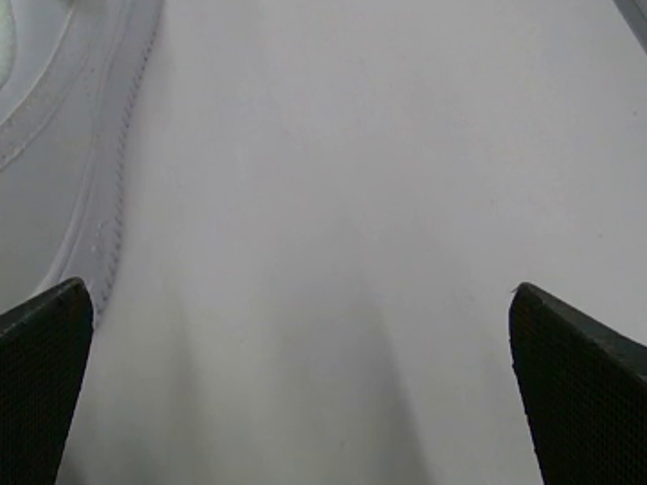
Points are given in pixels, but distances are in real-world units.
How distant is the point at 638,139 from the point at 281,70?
0.137 meters

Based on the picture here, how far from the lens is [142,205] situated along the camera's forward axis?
9.53 inches

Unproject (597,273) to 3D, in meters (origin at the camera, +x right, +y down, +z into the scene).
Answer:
(0.090, 0.010, 0.232)

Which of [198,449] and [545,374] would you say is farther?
[198,449]

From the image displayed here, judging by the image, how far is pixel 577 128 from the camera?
0.261 meters

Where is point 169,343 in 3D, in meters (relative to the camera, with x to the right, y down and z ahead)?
(-0.048, 0.031, 0.219)

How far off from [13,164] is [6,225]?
1.5cm

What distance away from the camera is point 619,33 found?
285mm

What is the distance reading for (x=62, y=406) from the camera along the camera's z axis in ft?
0.444

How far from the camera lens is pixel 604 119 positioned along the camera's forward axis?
0.862 ft

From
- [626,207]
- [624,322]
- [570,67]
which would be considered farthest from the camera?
[570,67]

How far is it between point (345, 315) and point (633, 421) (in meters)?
0.131

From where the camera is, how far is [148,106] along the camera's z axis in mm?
264

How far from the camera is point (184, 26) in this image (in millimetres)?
285

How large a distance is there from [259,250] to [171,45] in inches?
4.00

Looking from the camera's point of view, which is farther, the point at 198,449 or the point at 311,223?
the point at 311,223

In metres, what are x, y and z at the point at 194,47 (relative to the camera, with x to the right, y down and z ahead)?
(-0.052, -0.078, 0.279)

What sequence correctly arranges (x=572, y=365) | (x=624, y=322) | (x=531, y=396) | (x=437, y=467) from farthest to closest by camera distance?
(x=624, y=322) → (x=437, y=467) → (x=531, y=396) → (x=572, y=365)

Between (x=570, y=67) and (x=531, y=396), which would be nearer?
(x=531, y=396)

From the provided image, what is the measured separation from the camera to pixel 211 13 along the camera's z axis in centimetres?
28.9

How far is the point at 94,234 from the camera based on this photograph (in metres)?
0.214

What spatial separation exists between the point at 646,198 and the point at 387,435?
12.5 cm

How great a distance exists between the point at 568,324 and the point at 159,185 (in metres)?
0.162
